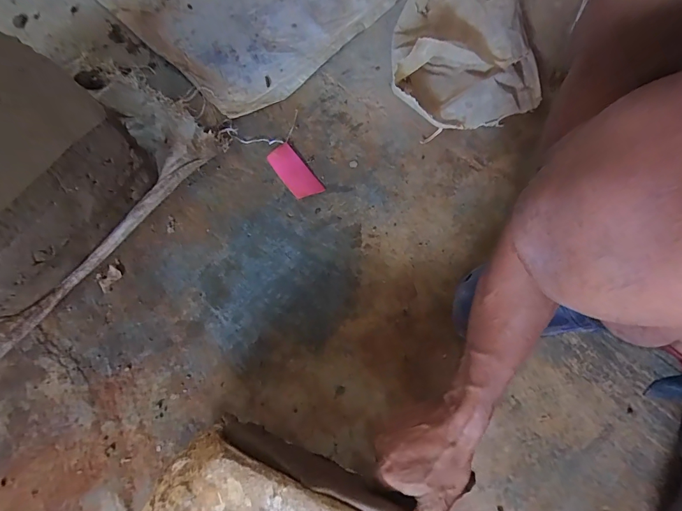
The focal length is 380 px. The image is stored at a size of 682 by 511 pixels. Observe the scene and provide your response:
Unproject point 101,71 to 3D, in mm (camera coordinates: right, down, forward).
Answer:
(-443, -341, 696)

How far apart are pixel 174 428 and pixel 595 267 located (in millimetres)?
531

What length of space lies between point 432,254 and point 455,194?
0.11 m

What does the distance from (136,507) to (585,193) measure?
0.59 m

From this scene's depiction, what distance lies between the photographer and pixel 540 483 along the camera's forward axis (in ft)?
1.53

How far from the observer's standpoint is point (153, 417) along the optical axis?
50.9 centimetres

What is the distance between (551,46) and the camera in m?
0.65

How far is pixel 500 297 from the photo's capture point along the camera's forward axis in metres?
0.38

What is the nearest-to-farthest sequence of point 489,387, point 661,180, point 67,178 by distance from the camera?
point 661,180 < point 489,387 < point 67,178

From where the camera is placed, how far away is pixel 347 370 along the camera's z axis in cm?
51.8

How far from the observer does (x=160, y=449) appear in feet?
1.63

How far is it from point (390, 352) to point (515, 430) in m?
0.19

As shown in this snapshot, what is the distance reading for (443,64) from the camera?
0.65 meters

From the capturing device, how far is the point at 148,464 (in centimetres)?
49.4

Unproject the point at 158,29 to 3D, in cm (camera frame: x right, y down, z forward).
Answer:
(-36.1, -44.7, 74.5)

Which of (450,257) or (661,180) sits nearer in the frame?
(661,180)

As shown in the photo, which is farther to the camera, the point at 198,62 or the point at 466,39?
the point at 198,62

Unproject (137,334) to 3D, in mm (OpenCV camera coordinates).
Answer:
(-294, 115, 546)

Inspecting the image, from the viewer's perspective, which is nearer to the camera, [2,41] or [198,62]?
[2,41]

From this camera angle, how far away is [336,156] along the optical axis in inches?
24.60

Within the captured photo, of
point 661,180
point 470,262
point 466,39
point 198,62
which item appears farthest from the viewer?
point 198,62

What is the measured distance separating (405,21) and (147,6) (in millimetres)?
512

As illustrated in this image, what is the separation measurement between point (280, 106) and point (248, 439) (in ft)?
1.71
